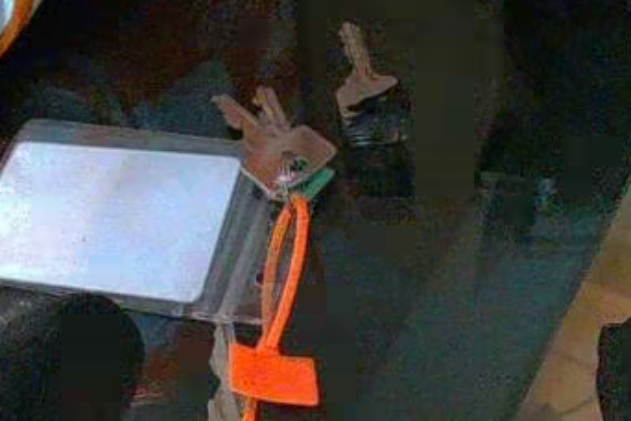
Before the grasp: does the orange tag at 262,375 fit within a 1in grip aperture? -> Yep.
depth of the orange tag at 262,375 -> Depth: 19.4cm.
